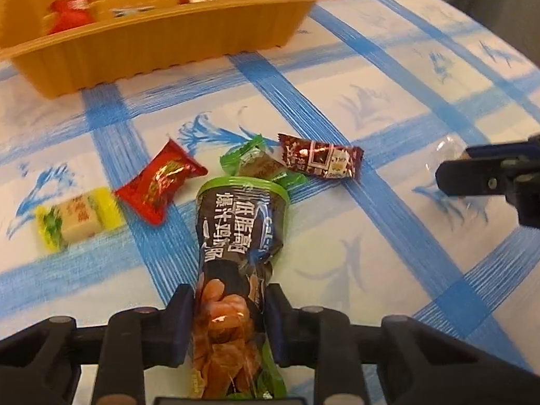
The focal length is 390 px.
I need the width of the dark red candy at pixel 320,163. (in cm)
It measures about 2.0 centimeters.

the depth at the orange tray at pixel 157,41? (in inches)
10.3 inches or so.

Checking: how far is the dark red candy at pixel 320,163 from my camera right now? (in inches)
8.6 inches, roughly.

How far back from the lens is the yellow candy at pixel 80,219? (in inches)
Its depth is about 7.6 inches.

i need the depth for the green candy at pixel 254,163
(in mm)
216 millimeters.

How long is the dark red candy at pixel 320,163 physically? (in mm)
About 47 millimeters, I think.

